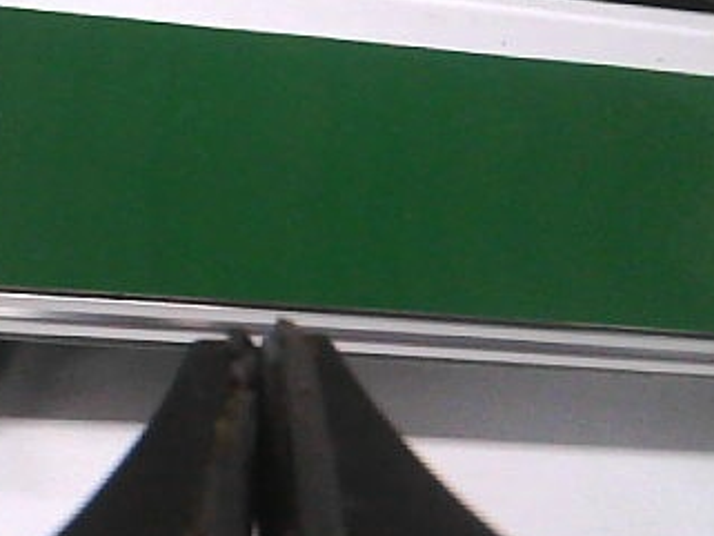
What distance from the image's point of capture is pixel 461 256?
39.5 cm

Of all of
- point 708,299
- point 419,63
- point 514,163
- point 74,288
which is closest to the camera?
point 74,288

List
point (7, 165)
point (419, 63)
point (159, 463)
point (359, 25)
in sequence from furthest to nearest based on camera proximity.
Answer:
point (359, 25) > point (419, 63) > point (7, 165) > point (159, 463)

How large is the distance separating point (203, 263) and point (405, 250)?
0.074 m

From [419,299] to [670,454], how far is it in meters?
0.138

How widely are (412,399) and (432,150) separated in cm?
9.8

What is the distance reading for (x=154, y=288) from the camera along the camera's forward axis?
355 mm

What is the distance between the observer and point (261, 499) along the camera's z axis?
4.21 inches

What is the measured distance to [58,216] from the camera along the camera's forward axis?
36.5cm

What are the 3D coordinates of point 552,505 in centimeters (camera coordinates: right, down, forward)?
(7.1, 8.6, 42.2)

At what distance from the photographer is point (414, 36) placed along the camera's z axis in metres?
0.598

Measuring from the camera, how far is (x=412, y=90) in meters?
0.452

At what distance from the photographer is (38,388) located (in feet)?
1.312

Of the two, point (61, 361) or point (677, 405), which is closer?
point (61, 361)

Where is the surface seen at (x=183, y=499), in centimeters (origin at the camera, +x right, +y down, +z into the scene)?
(-1.3, 1.7, 8.2)

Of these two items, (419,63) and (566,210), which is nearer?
(566,210)

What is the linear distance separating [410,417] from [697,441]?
0.115 metres

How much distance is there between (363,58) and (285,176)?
3.33 inches

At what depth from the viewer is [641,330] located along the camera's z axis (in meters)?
0.393

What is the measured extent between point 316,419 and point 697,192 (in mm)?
380

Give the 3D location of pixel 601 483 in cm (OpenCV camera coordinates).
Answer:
(9.1, 8.0, 43.3)

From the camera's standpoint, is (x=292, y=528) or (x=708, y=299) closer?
(x=292, y=528)

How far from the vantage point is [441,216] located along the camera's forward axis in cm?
40.6
